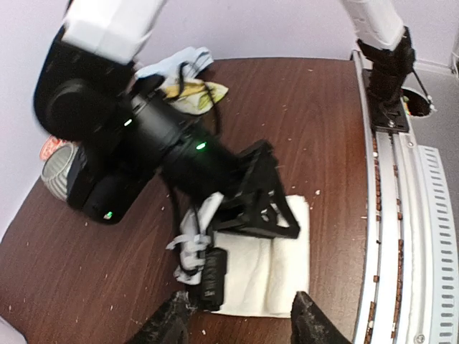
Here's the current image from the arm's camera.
> In this picture, the towel at (268, 270) is left of the gripper or right?
right
> Tell me the distance between the camera and the towel at (268, 270). In meters, please.
0.249
